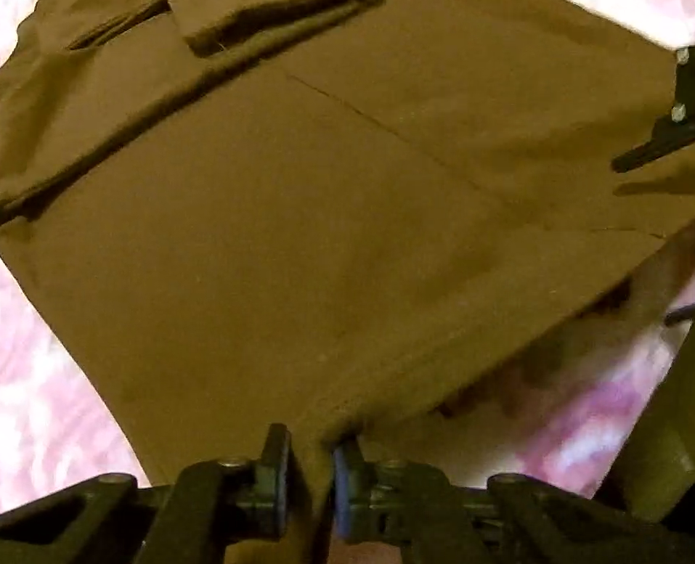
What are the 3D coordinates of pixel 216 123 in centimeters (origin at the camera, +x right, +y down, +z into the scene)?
(-8.4, -10.4, 33.2)

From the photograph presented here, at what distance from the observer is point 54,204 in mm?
319

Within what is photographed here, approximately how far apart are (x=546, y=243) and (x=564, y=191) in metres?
0.040

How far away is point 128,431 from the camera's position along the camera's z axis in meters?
0.248

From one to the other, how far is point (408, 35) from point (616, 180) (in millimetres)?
173

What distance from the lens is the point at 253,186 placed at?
30.5cm

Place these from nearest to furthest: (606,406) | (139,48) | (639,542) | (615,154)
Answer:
(639,542)
(606,406)
(615,154)
(139,48)

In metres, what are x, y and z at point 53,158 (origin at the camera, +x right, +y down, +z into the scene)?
(-0.203, -0.089, 0.330)

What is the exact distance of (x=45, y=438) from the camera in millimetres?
252

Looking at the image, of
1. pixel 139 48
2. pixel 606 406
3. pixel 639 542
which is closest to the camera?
pixel 639 542

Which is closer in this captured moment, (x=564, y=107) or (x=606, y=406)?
(x=606, y=406)

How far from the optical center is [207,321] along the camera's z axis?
10.67 inches

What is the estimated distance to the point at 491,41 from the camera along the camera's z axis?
34.6 centimetres

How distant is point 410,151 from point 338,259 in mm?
81

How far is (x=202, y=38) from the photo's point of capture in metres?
0.354

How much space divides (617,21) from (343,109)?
23.8 centimetres

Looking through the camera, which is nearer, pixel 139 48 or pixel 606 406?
pixel 606 406

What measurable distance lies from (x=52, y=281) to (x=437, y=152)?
24.1 cm

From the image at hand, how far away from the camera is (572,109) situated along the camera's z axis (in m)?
0.309

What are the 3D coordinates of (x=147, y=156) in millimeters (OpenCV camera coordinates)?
(-128, -82, 326)

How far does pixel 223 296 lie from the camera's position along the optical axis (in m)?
0.276

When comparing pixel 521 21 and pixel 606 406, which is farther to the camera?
pixel 521 21

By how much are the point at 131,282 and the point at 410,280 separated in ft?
0.502
